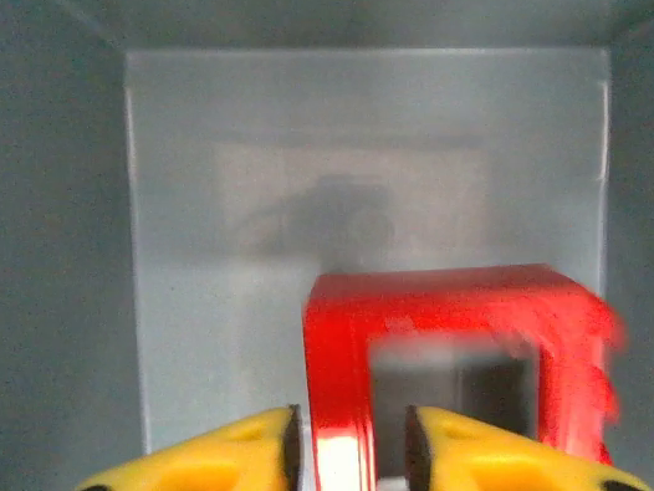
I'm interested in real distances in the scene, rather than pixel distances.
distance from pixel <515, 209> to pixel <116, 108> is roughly 10.9cm
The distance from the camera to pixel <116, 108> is 12.6cm.
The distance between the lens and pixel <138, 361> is 13.8cm.
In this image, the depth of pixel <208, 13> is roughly 10.7cm.
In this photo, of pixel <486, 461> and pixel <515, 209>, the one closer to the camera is pixel <486, 461>.
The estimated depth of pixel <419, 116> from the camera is 13.2cm.
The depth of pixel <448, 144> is 13.2cm.
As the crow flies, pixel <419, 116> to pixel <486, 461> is 9.1cm.
